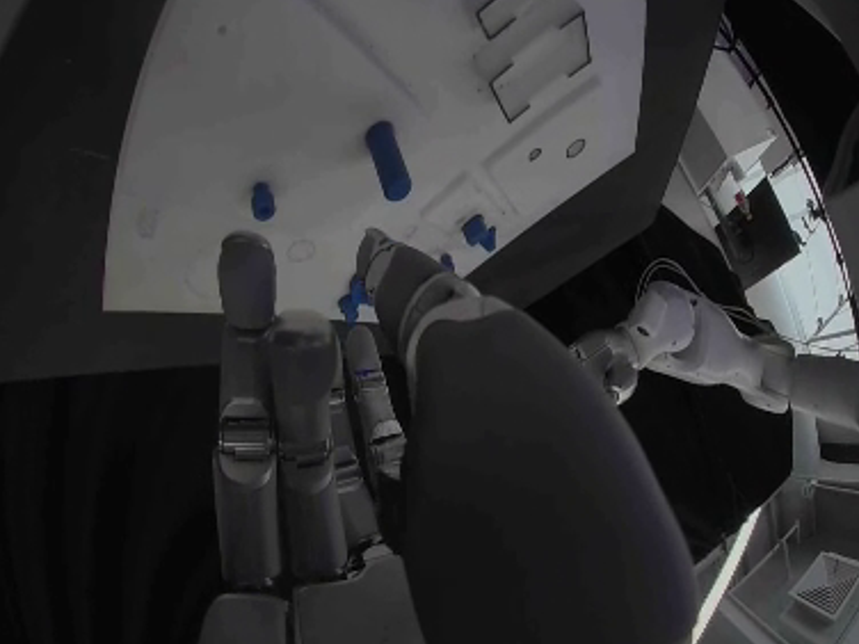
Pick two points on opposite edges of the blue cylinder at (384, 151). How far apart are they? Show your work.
True size ≈ 4.0 cm
Edge pixels: (375, 123), (401, 199)
Size in pixels = √((401 - 375)² + (199 - 123)²) = 80 px
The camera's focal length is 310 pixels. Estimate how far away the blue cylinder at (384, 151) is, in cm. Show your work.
Distance from the camera = focal length · true size / size in pixels = 310 · 4.0 / 80 = 15.5 cm
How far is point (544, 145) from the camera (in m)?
0.234
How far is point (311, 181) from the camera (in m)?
0.158
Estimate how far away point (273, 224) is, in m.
0.168
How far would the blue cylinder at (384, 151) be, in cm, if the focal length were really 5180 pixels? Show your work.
Distance from the camera = focal length · true size / size in pixels = 5180 · 4.0 / 80 = 259.0 cm
